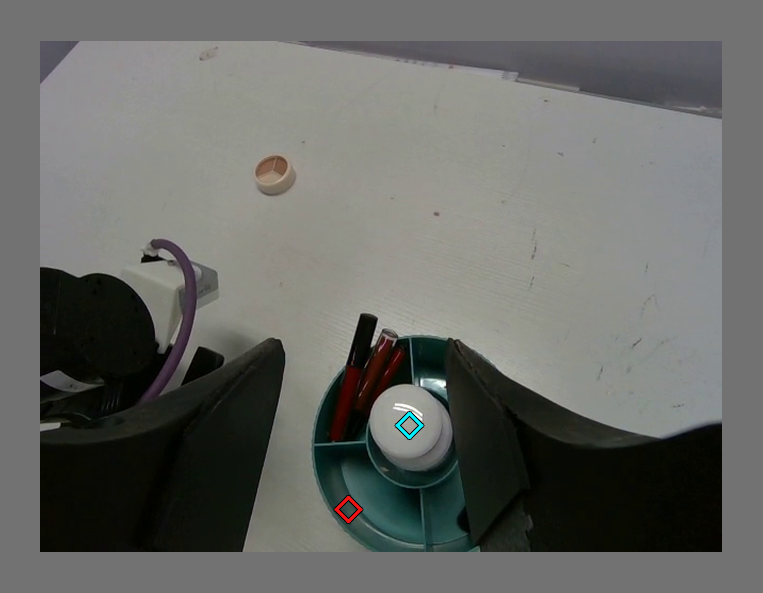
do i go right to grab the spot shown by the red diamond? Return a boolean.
false
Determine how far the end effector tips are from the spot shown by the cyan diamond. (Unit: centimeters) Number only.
6.5
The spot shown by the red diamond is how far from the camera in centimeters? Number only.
30.5
